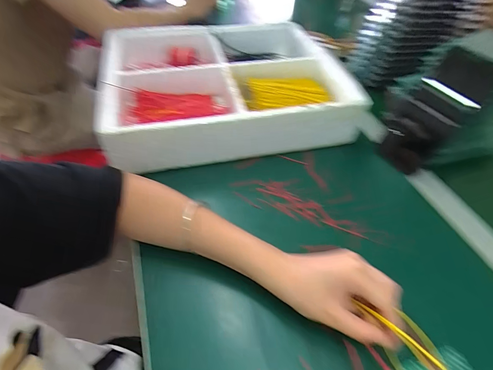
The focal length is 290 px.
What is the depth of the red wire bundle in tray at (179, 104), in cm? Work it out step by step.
Edge pixels: (129, 109), (229, 109)
True size ≈ 16.5 cm
Size in pixels = 229 - 129 = 100 px
Depth = focal length · true size / size in pixels = 290 · 16.5 / 100 = 47.9 cm
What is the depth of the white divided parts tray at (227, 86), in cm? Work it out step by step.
Edge pixels: (95, 111), (372, 100)
True size ≈ 48.8 cm
Size in pixels = √((372 - 95)² + (111 - 100)²) = 277 px
Depth = focal length · true size / size in pixels = 290 · 48.8 / 277 = 51.1 cm
